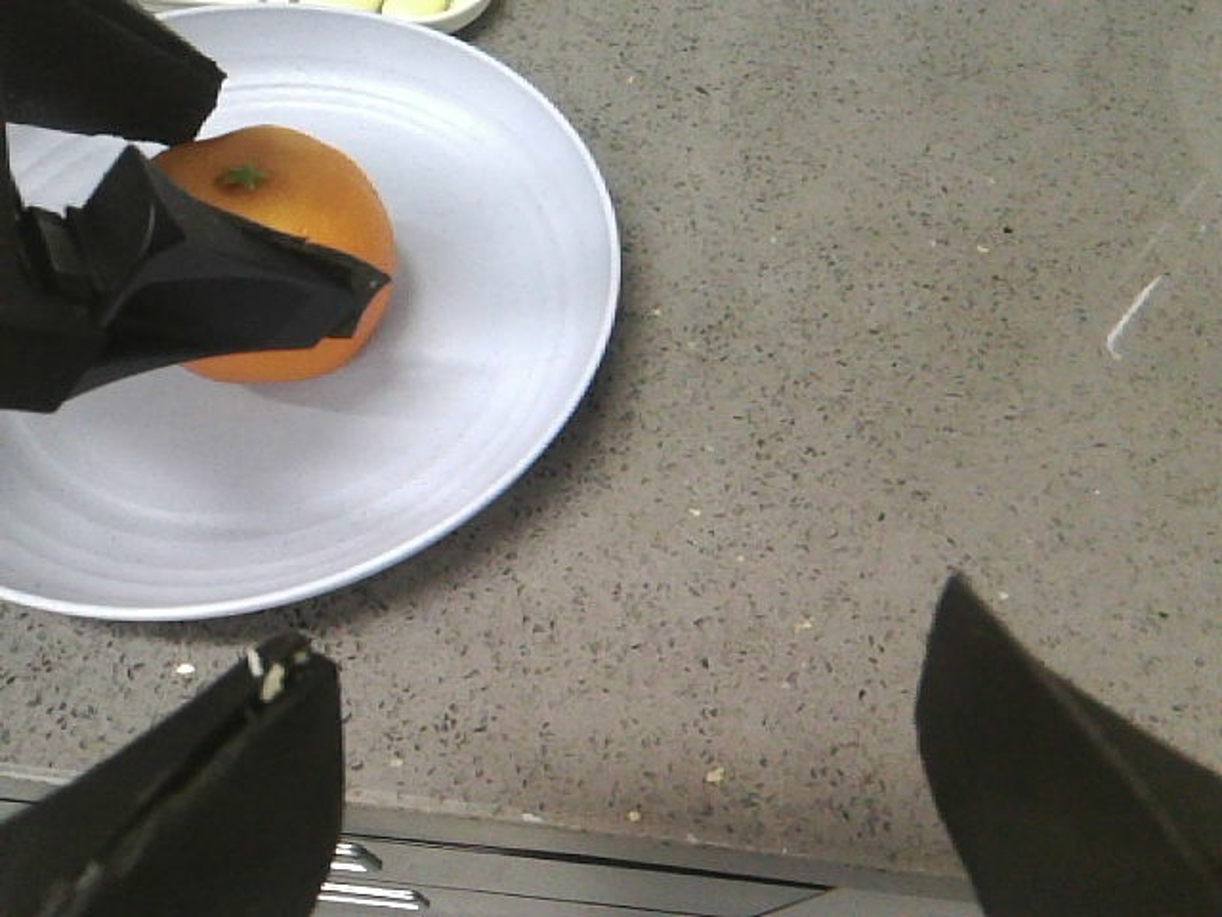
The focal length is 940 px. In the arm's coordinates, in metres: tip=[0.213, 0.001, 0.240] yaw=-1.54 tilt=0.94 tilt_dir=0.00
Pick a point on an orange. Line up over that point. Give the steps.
Orange: pixel (264, 172)
Spot straight below the gripper: (607, 868)
Offset right in the picture ~ -0.088 m
Offset up in the picture ~ 0.155 m
Picture right, in the arm's axes = (cos(yaw), sin(yaw)) = (cos(-1.54), sin(-1.54)) = (0.031, -1.000)
Picture up, in the arm's axes = (-sin(yaw), cos(yaw)) = (1.000, 0.031)
Move = offset right * picture right + offset up * picture up = -0.088 * (0.031, -1.000) + 0.155 * (1.000, 0.031) = (0.152, 0.093) m
Goal = tip + move = (0.213, 0.001) + (0.152, 0.093) = (0.365, 0.094) m
Length of the move = sqrt(0.152**2 + 0.093**2) = 0.178 m
Lined up to begin with (within 0.02 m)? 0.178 >= 0.02, so no
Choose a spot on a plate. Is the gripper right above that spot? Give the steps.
Plate: pixel (176, 495)
Spot straight below the gripper: (607, 868)
Offset right in the picture ~ -0.119 m
Offset up in the picture ~ 0.095 m
Picture right, in the arm's axes = (cos(yaw), sin(yaw)) = (cos(-1.54), sin(-1.54)) = (0.031, -1.000)
Picture up, in the arm's axes = (-sin(yaw), cos(yaw)) = (1.000, 0.031)
Move = offset right * picture right + offset up * picture up = -0.119 * (0.031, -1.000) + 0.095 * (1.000, 0.031) = (0.091, 0.122) m
Goal = tip + move = (0.213, 0.001) + (0.091, 0.122) = (0.304, 0.123) m
Length of the move = sqrt(0.091**2 + 0.122**2) = 0.152 m
Lined up (within 0.02 m)? 0.152 >= 0.02, so no
